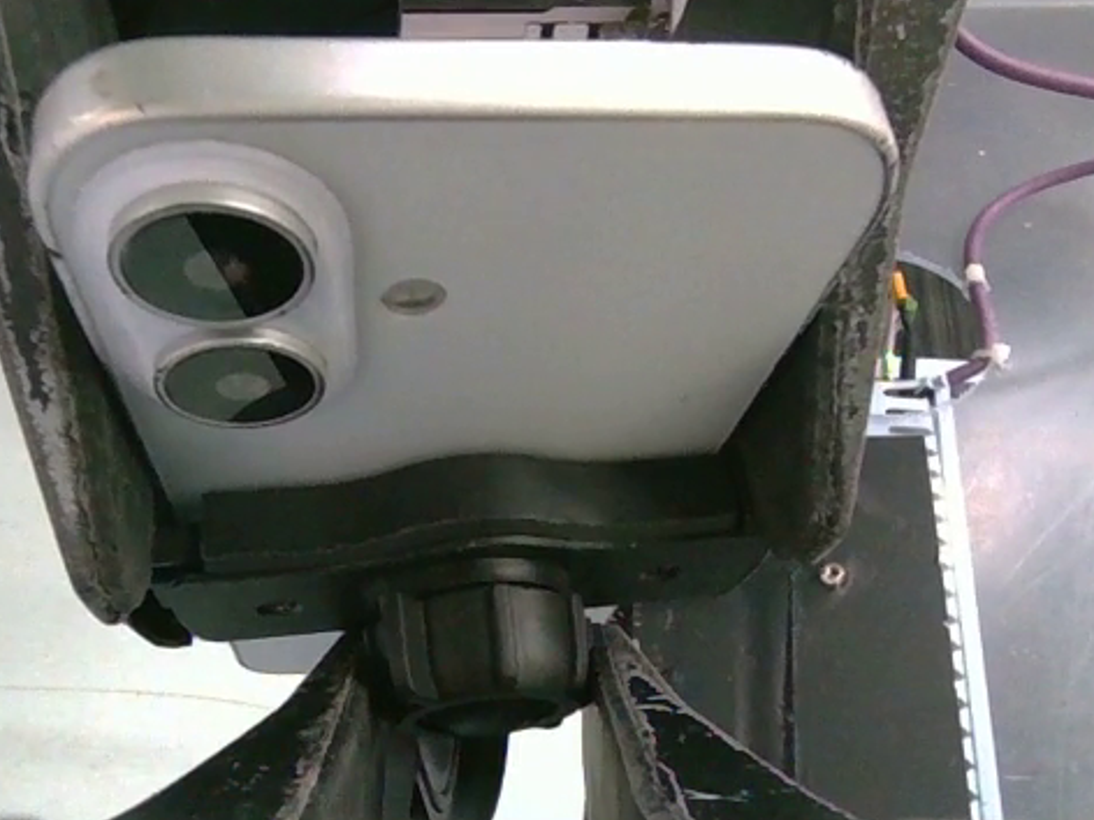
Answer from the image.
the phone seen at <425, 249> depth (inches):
3
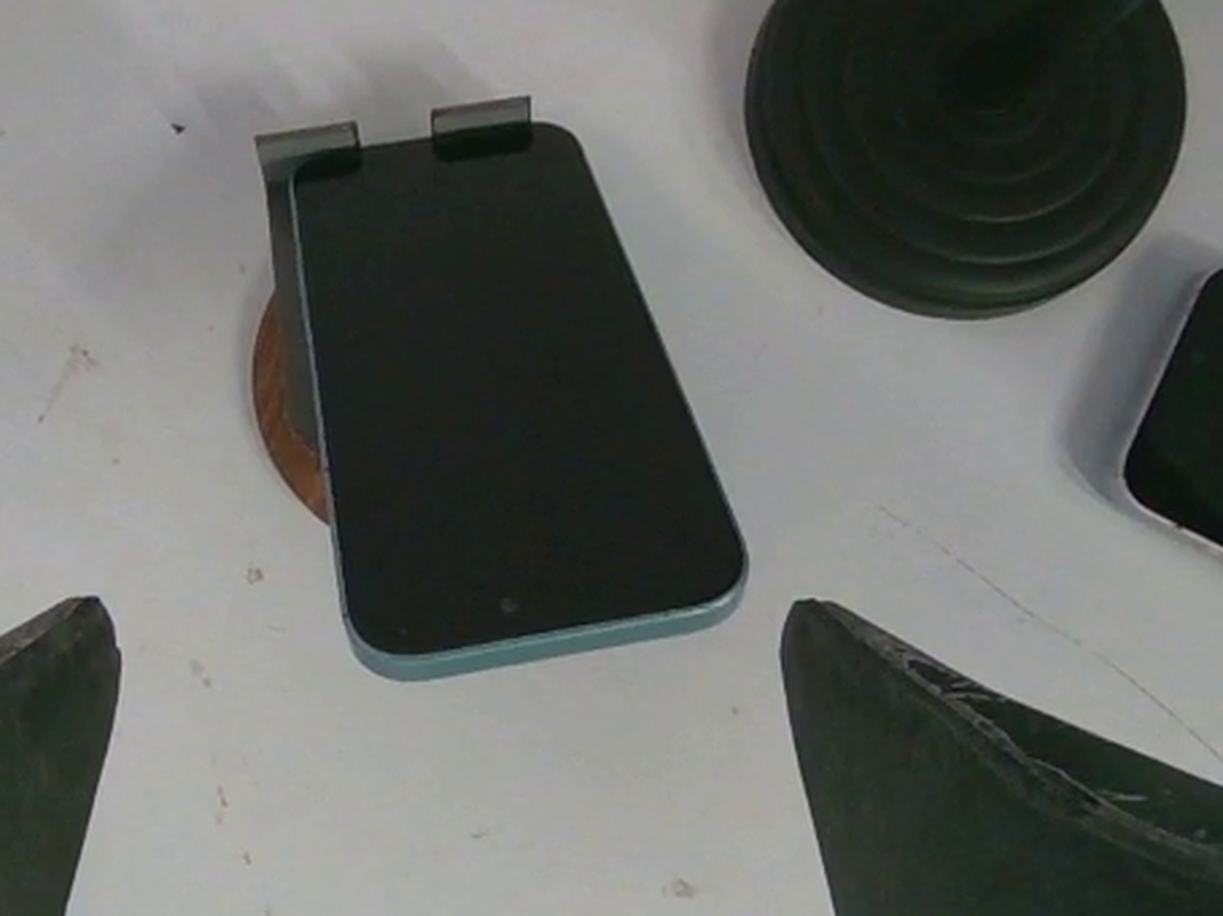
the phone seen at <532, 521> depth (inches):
8
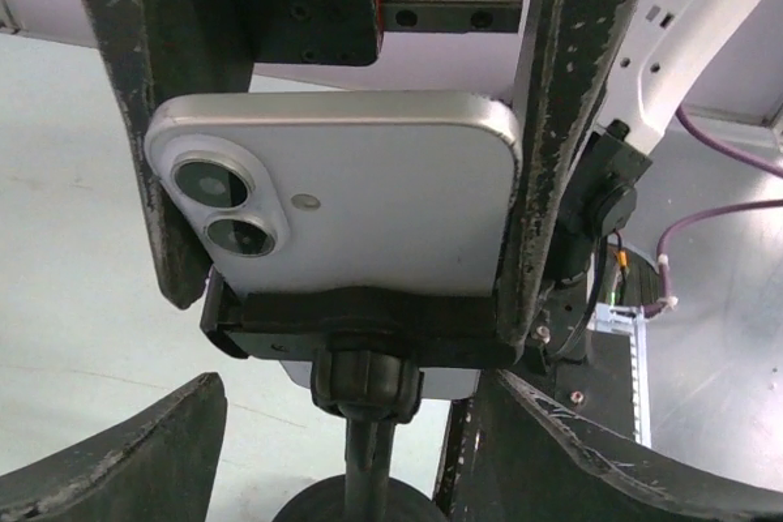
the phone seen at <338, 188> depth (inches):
4
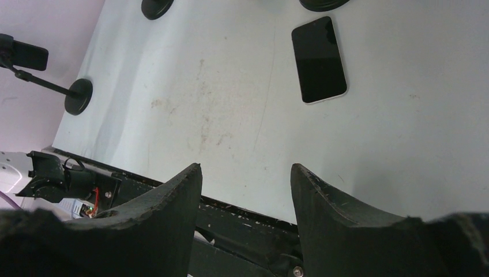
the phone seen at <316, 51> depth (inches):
16
